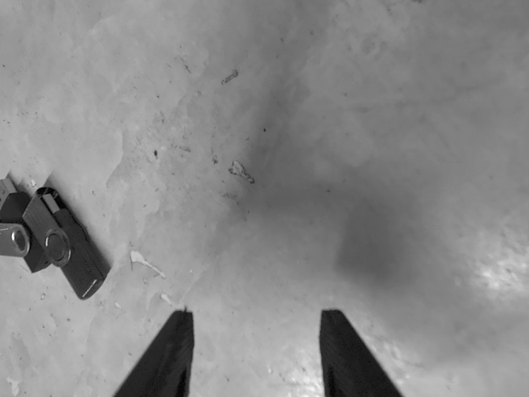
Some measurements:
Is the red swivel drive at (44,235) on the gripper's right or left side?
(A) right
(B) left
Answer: B
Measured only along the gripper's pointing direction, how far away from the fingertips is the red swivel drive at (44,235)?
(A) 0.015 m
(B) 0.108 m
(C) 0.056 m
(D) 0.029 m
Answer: C
